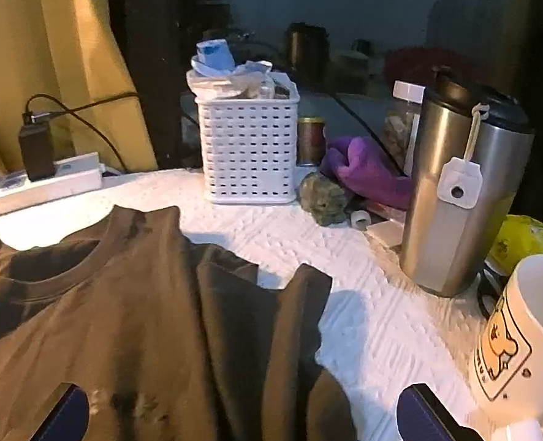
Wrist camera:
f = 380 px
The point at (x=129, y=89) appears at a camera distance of 40.1 cm.
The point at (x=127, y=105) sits 41.6 cm from the camera.
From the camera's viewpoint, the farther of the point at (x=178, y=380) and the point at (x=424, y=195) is the point at (x=424, y=195).
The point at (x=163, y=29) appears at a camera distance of 41.9 cm.
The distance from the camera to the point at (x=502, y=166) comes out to 21.3 cm.
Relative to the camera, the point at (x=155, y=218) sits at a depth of 34.2 cm.
